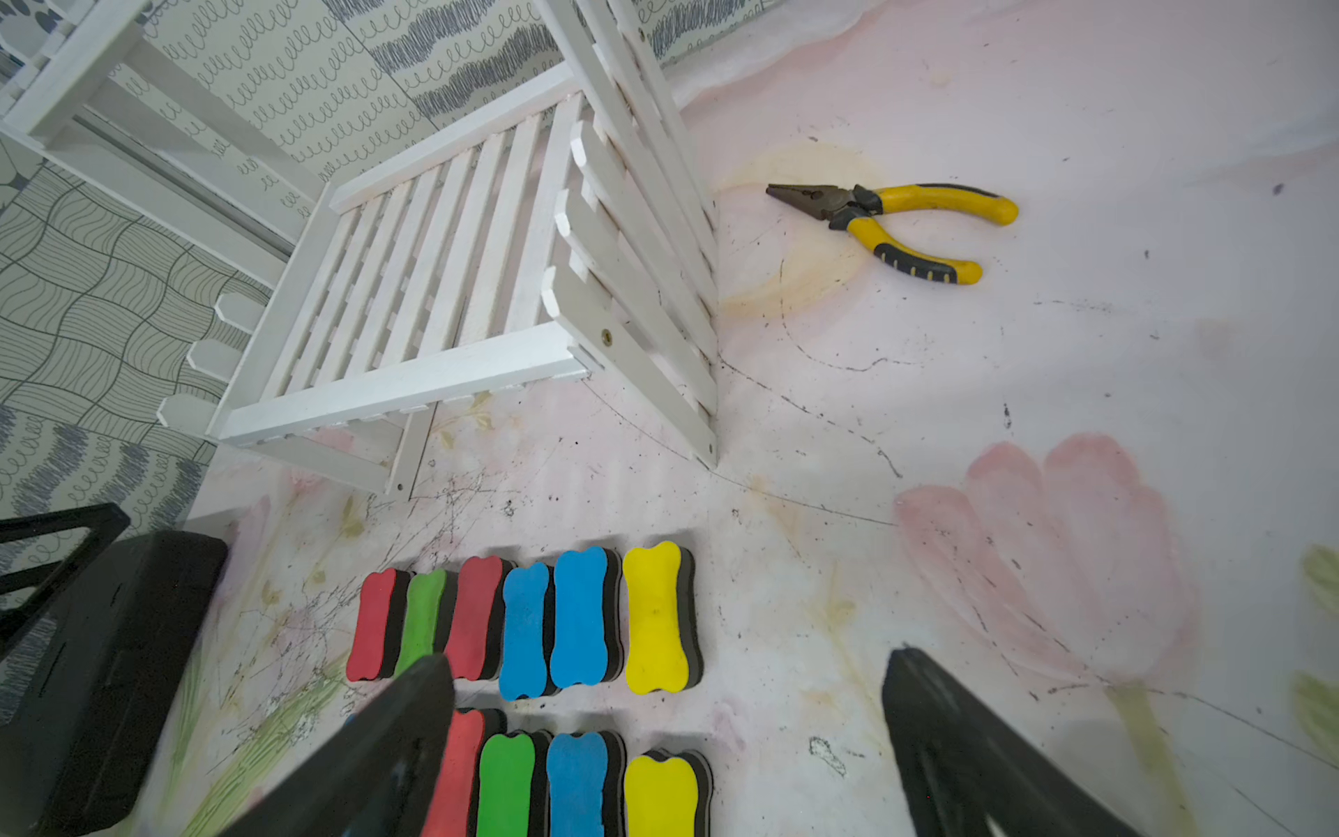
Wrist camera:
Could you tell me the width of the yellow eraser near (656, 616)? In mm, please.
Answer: 36 mm.
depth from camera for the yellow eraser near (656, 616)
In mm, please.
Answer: 254 mm.
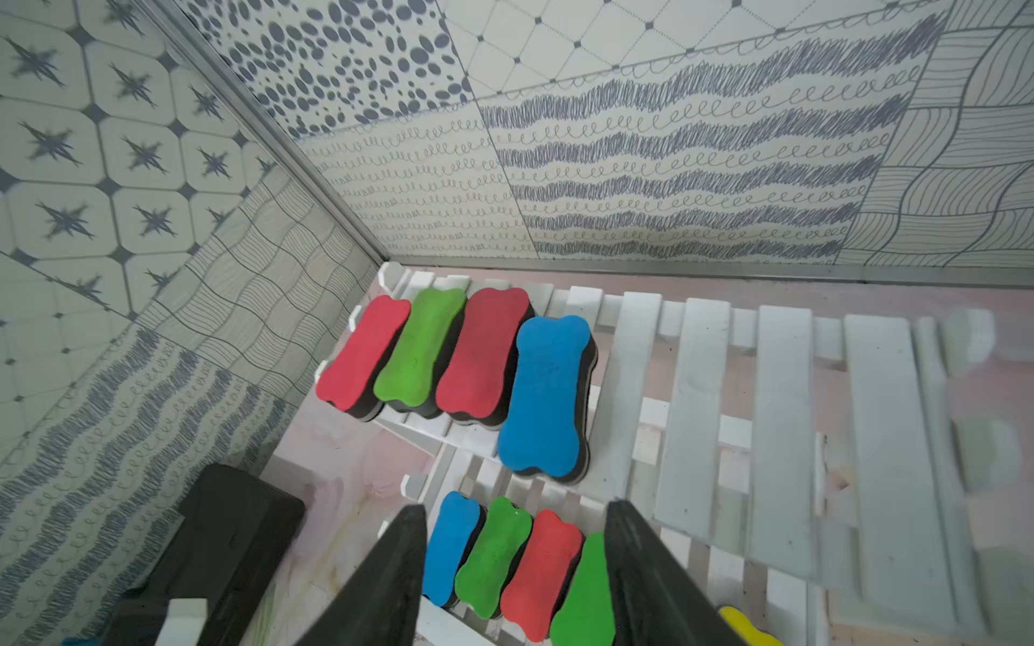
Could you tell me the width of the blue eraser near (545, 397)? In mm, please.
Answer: 34 mm.
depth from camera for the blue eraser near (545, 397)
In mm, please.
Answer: 162 mm.
